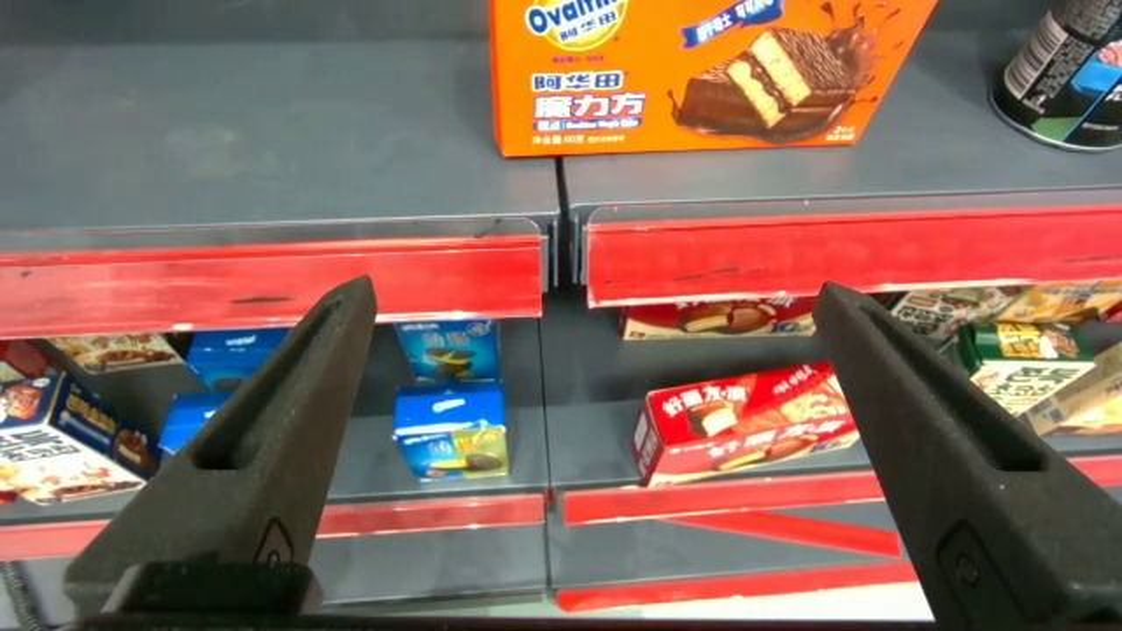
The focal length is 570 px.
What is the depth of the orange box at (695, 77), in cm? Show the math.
Real size: about 17.7 cm
Edges: (493, 77), (893, 77)
Size in pixels = 893 - 493 = 400 px
Depth = focal length * real size / size in pixels = 570 * 17.7 / 400 = 25.2 cm
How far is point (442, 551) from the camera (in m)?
0.885
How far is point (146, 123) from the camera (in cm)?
29.1
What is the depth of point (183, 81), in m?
0.311
